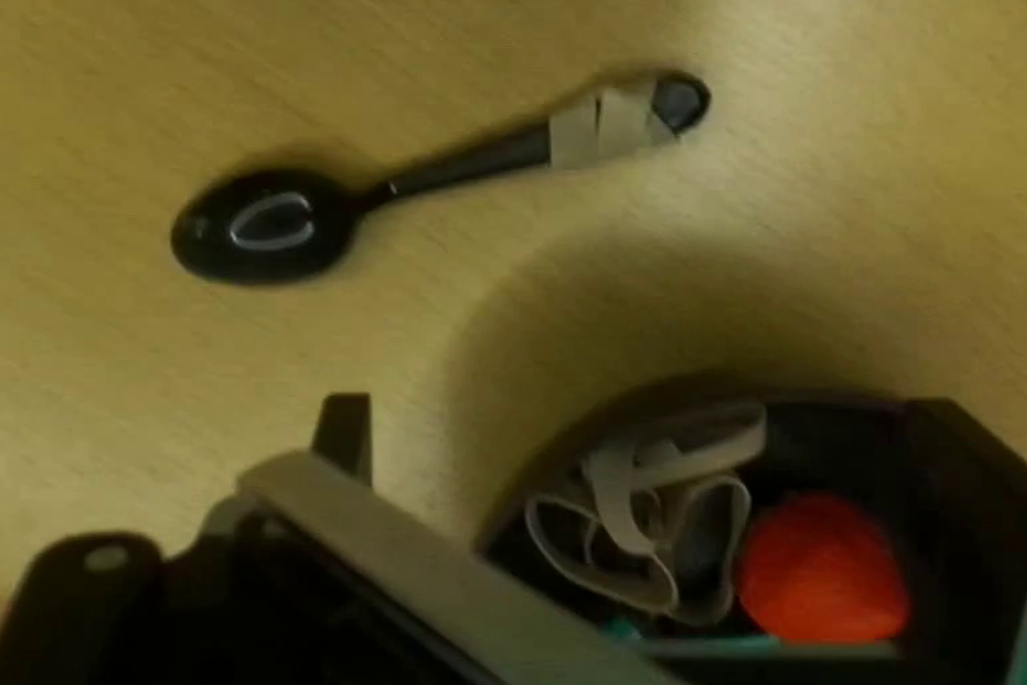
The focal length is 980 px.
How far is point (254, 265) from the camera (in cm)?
27.1
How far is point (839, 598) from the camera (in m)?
0.283
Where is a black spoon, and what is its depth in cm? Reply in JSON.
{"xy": [266, 227], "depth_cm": 26.7}
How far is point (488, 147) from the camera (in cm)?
26.5
